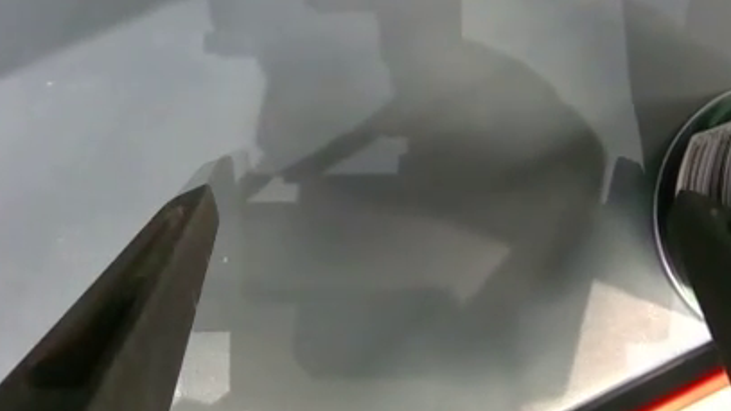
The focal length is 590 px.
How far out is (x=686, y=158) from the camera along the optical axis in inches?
5.51

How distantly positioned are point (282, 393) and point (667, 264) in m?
0.106

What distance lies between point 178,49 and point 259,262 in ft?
0.205

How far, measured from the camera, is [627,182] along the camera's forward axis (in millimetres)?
154

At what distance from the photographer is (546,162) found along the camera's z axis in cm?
15.6

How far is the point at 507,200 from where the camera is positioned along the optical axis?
155mm

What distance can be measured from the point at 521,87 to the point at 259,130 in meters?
0.072

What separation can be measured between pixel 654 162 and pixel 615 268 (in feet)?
0.101

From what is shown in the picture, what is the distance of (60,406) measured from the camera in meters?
0.077

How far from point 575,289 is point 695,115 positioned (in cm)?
5.6

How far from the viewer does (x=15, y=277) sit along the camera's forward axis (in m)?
0.160

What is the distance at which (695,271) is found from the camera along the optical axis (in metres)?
0.116

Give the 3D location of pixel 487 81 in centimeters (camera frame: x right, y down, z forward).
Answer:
(3.4, -3.4, 16.0)

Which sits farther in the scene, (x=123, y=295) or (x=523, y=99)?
(x=523, y=99)

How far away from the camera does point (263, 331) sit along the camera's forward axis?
154 mm

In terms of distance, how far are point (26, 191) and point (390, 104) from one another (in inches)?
3.94

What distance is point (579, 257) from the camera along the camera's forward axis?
153mm

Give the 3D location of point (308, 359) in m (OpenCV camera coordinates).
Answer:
(-0.014, 0.040, 0.152)

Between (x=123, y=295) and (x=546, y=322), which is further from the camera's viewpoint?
(x=546, y=322)

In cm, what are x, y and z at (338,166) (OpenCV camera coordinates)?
(-0.7, -1.0, 15.9)

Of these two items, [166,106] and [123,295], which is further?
[166,106]
